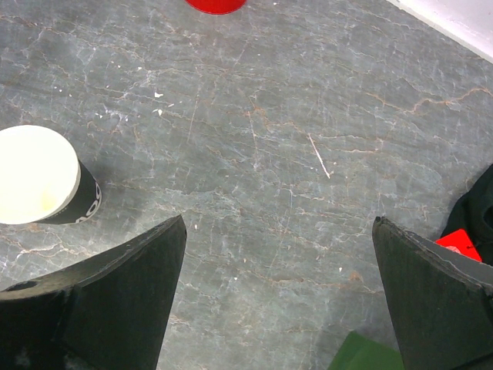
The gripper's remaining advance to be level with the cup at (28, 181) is 0.103 meters.
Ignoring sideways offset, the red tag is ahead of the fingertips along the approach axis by 0.134 meters.
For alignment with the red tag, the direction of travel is right.
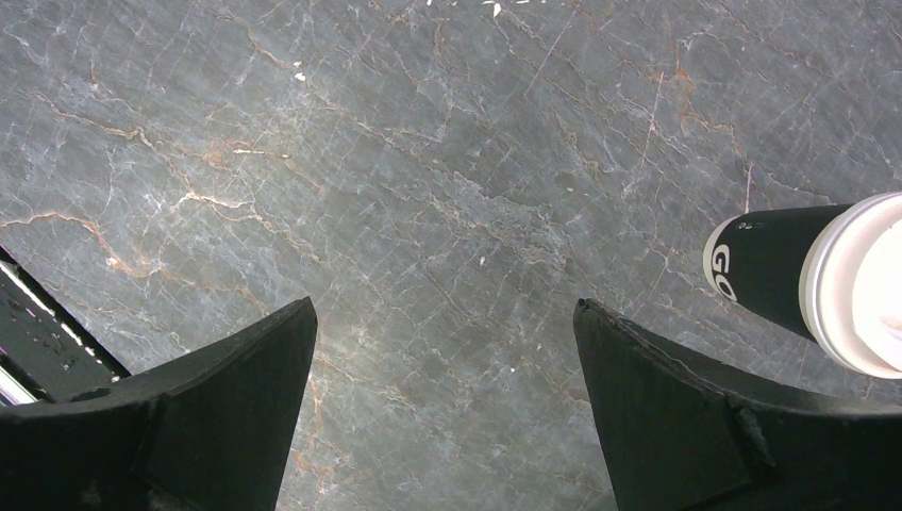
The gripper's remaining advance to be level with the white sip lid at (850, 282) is 0.038 meters.
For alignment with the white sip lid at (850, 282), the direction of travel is right.
